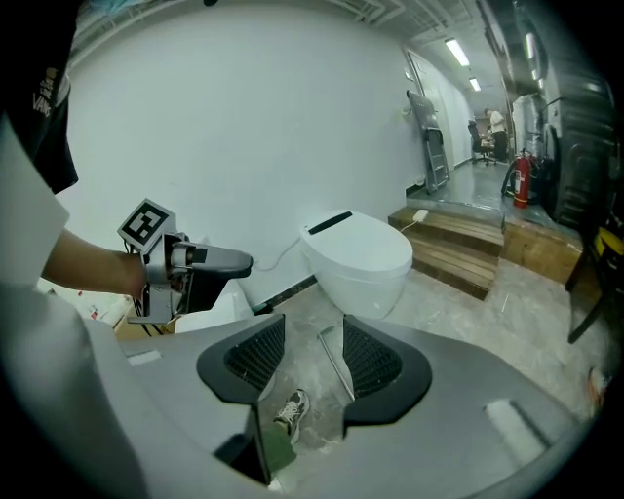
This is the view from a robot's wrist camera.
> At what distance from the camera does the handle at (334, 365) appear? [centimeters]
59.9 cm
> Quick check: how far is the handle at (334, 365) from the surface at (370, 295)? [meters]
0.409 m
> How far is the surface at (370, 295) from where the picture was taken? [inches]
22.1 in
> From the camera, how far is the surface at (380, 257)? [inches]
20.6 in
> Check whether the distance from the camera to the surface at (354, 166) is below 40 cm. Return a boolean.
false
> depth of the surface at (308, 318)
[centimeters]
91.1 cm
